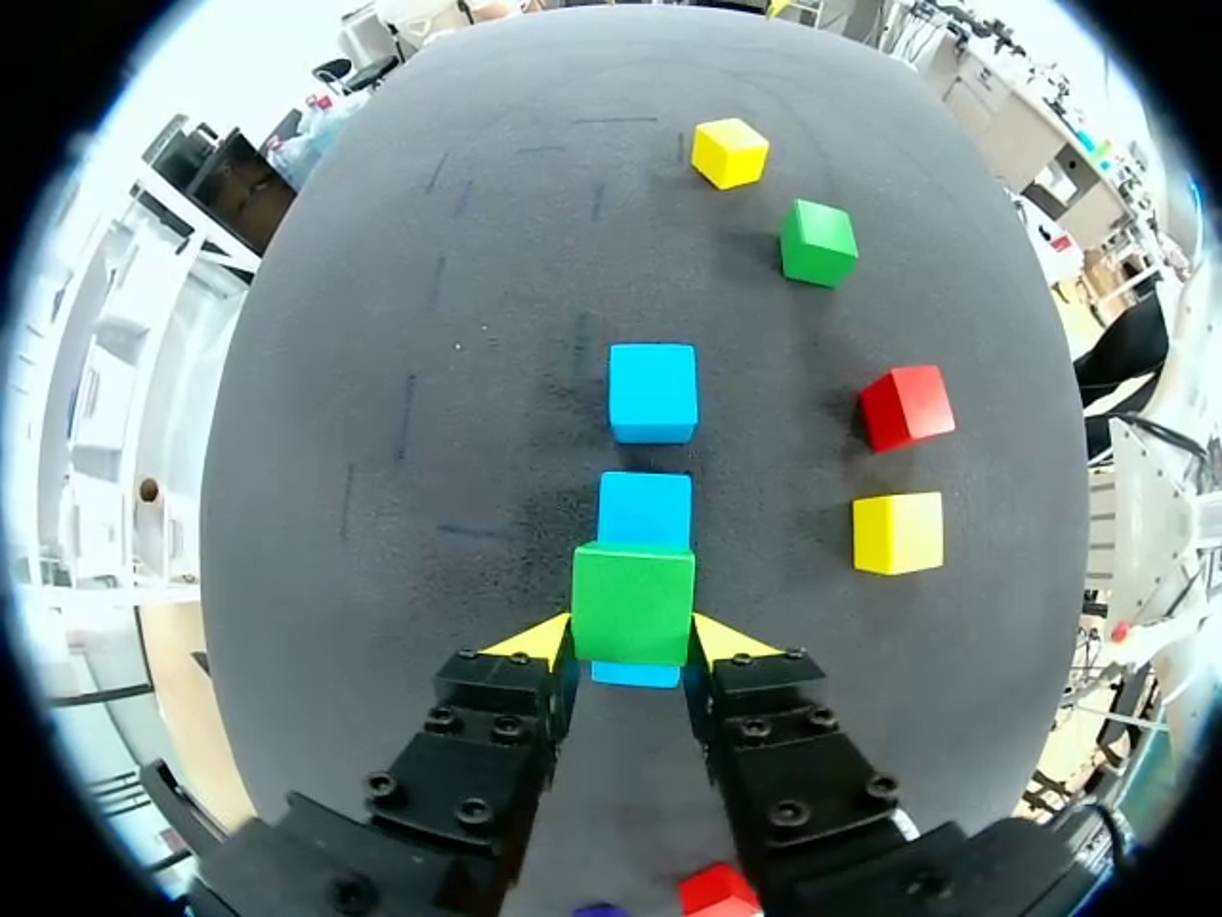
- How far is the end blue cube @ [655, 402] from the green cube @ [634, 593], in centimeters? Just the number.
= 7
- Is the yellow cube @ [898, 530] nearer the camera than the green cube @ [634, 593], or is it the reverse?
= green cube
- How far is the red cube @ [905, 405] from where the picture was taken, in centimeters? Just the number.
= 13
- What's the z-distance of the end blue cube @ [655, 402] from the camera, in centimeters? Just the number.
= 14
